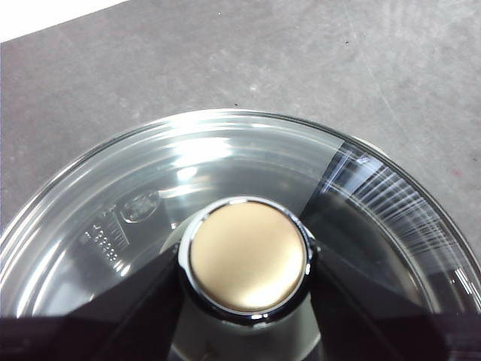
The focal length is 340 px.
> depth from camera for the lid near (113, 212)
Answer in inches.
7.7 inches
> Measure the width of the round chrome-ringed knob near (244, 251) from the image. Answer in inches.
1.6 inches
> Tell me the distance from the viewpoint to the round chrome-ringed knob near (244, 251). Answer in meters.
0.105 meters
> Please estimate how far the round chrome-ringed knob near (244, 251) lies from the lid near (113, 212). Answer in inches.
4.6 inches
